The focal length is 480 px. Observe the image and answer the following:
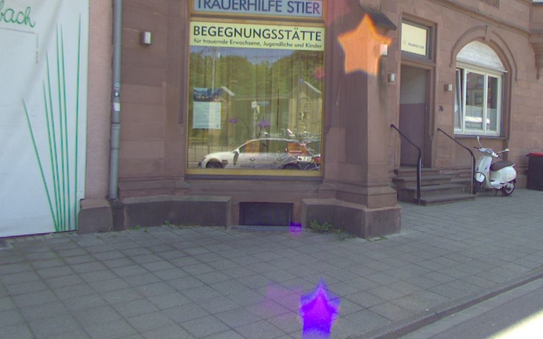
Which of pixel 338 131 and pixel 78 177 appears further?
pixel 338 131

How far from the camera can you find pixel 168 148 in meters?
7.13

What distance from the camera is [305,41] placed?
7.32 metres

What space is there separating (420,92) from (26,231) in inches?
347

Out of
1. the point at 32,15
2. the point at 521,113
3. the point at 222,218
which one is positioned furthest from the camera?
the point at 521,113

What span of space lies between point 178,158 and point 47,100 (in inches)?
73.5

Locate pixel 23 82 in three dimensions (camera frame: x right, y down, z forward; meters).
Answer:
(-2.96, -1.02, 5.96)

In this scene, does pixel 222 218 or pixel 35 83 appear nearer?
pixel 35 83

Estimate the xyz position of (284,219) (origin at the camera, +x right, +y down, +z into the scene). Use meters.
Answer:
(0.20, 0.72, 7.32)

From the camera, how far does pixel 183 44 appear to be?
279 inches

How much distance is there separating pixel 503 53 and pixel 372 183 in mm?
8779

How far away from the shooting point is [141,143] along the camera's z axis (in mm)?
6887

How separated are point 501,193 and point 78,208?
10033 mm

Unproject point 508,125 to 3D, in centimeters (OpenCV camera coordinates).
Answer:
(686, -122, 1346)

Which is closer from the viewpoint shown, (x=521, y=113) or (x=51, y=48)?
(x=51, y=48)

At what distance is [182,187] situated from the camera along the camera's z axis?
7079mm

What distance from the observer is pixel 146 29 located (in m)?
6.78

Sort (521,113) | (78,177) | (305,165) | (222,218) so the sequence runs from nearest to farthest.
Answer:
1. (78,177)
2. (222,218)
3. (305,165)
4. (521,113)

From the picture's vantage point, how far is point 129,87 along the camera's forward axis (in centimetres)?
673

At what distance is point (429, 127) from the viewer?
11.2 metres

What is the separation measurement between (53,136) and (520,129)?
12632 mm

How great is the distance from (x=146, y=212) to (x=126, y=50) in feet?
7.09

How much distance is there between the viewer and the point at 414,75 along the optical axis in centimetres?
1151
